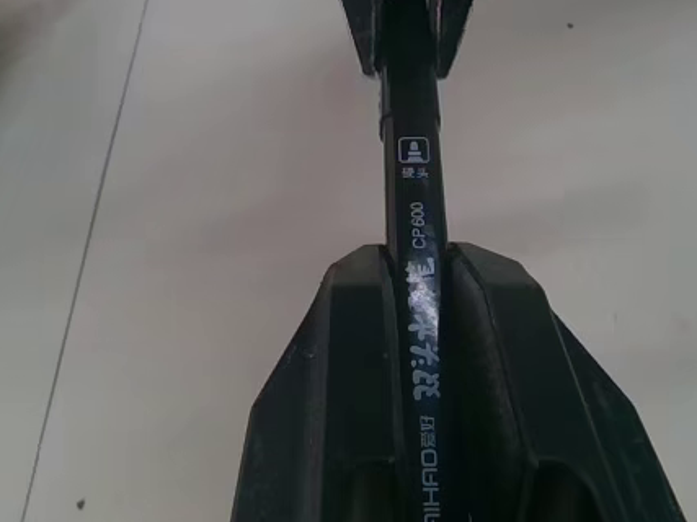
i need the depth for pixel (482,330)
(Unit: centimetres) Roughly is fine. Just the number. 7
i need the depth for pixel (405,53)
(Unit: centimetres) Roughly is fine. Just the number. 10
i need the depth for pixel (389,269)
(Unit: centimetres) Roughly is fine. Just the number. 8
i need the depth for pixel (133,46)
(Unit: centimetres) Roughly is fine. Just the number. 27
